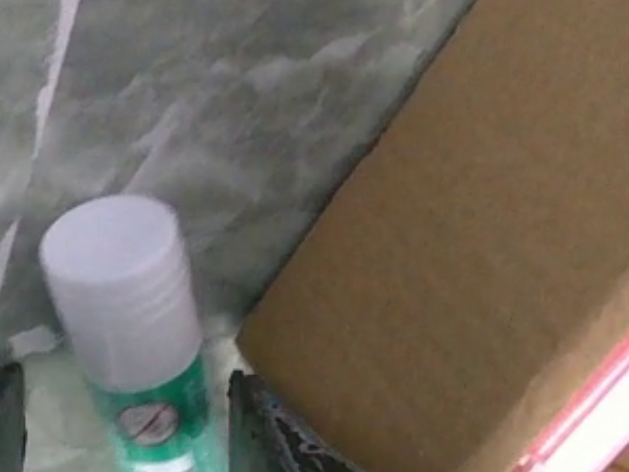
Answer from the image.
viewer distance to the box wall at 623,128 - 4.7 inches.
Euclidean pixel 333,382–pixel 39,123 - 2.2 inches.
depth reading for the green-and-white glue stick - 5.2 inches.
